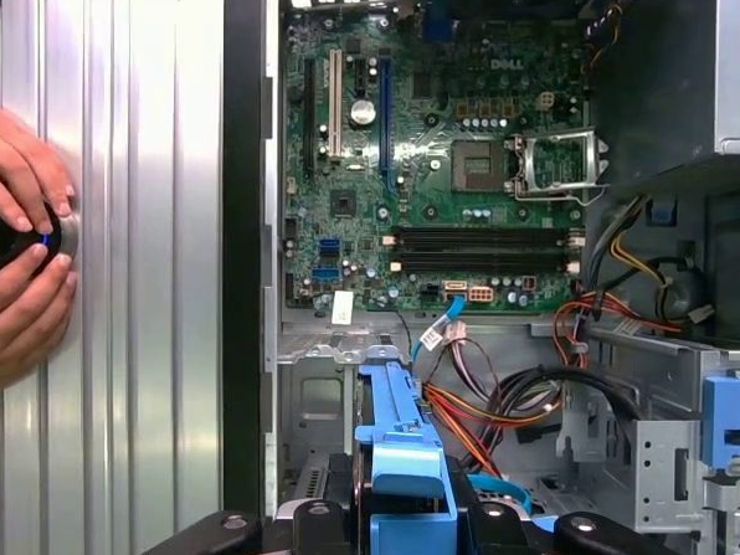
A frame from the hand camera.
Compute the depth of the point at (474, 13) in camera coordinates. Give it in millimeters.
roughly 366 millimeters
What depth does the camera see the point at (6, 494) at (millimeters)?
roughly 416 millimeters
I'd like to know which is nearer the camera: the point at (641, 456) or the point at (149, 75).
the point at (641, 456)
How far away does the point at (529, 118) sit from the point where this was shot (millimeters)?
roughly 402 millimeters
